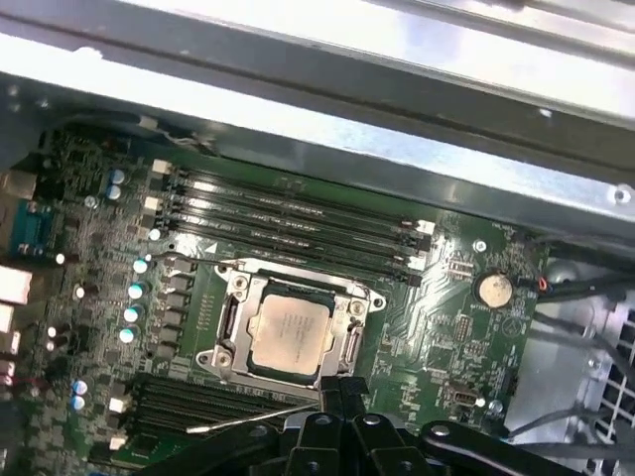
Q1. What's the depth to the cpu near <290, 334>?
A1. ~9 in.

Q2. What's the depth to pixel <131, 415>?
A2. ~9 in.

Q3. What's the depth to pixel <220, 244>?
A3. ~9 in.

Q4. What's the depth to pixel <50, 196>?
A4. ~9 in.

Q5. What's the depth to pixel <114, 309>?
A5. ~9 in.

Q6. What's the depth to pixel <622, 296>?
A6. ~10 in.

